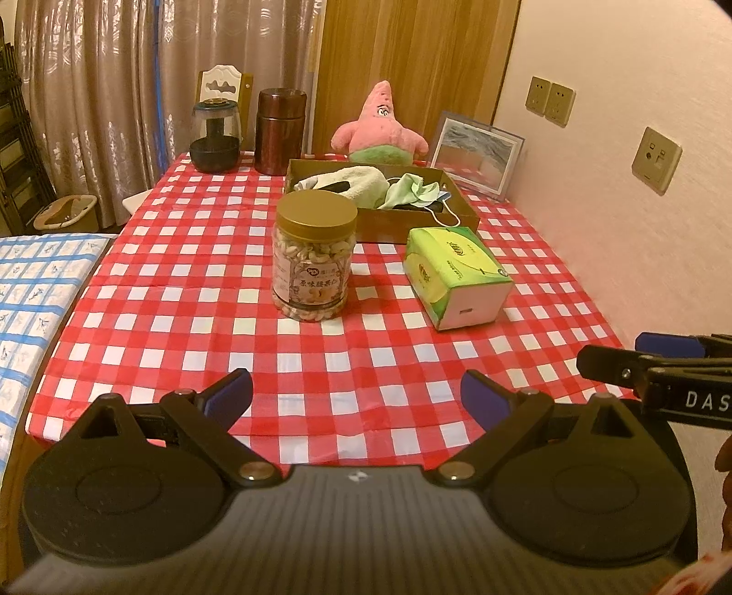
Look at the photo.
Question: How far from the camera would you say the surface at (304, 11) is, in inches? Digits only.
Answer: 46.5

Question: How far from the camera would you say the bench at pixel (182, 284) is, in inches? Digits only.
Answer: 17.2

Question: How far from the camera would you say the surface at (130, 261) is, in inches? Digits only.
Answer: 17.8

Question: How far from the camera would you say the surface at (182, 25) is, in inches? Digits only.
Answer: 43.3

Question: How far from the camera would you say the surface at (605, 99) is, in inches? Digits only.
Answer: 17.2

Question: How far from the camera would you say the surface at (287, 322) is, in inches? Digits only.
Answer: 16.4

